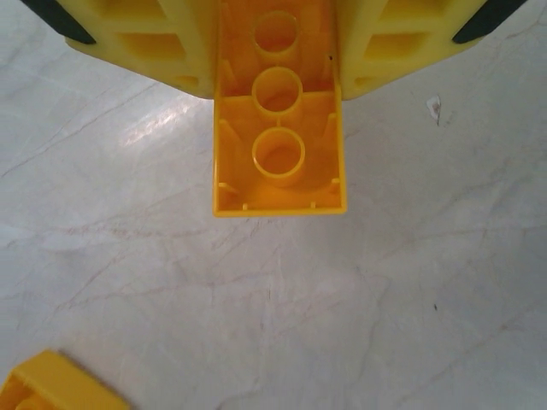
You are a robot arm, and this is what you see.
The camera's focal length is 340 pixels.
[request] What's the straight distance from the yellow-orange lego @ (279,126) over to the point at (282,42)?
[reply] 0.023 metres
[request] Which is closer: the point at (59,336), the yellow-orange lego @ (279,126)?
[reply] the yellow-orange lego @ (279,126)
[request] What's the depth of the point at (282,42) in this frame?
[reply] 0.085 metres
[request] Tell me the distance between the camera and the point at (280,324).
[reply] 0.145 metres
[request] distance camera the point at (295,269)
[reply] 0.143 metres
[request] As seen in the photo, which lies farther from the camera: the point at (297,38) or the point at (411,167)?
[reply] the point at (411,167)
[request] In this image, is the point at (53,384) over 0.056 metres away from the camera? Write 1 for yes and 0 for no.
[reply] 1
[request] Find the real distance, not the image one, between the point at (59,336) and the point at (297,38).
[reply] 0.169 metres
